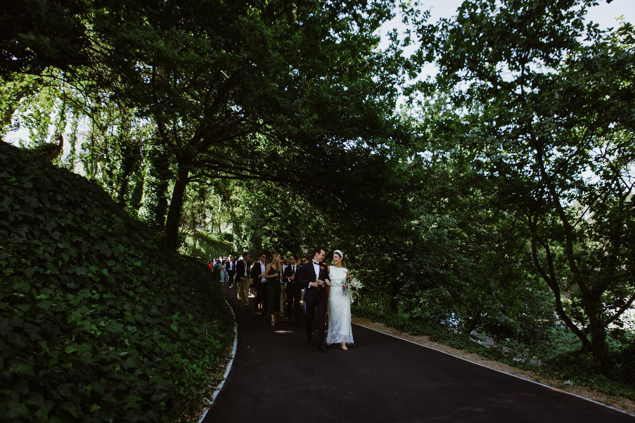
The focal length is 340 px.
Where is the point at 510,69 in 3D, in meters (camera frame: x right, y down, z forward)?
(5.40, -3.98, 9.66)

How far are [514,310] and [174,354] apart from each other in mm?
15368

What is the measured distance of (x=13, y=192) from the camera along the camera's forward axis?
5.36 m

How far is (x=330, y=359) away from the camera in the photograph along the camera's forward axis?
23.5 ft

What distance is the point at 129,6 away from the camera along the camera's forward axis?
7344mm

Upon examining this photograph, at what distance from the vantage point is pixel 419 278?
568 inches

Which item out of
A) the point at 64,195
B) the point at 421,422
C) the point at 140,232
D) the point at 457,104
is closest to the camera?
the point at 421,422

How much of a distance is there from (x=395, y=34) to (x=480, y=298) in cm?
1133

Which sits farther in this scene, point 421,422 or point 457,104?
point 457,104

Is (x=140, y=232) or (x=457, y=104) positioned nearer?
(x=140, y=232)

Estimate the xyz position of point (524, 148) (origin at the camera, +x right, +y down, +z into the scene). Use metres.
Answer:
(4.94, -1.51, 8.23)

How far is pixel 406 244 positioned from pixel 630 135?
26.5 ft

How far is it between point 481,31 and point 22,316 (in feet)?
35.9

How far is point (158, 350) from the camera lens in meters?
4.88

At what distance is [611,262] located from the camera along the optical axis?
8.20 m

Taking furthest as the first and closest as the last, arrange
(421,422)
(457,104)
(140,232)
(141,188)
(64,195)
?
1. (141,188)
2. (457,104)
3. (140,232)
4. (64,195)
5. (421,422)

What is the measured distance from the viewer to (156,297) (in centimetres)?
648

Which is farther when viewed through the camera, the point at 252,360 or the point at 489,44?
the point at 489,44

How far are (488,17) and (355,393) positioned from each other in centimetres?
960

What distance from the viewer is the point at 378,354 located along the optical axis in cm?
782

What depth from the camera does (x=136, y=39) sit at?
623 centimetres

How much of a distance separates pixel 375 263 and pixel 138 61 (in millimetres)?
11632

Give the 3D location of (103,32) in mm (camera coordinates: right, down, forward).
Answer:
(-4151, -3467, 6680)
